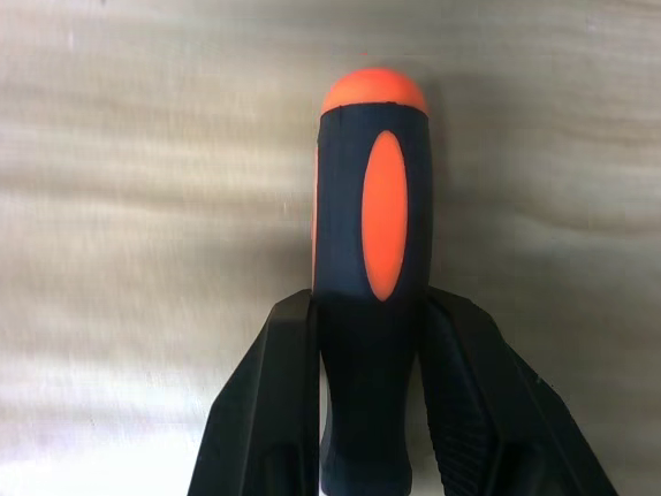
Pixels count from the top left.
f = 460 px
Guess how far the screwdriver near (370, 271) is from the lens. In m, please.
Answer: About 0.083 metres.
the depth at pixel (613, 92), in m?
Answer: About 0.111 metres.
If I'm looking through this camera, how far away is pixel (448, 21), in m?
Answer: About 0.112 metres.
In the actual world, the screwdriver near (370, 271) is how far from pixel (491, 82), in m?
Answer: About 0.061 metres.
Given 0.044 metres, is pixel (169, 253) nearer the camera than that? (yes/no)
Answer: No.
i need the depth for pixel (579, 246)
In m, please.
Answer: About 0.107 metres.
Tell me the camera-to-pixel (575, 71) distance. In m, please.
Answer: About 0.112 metres.
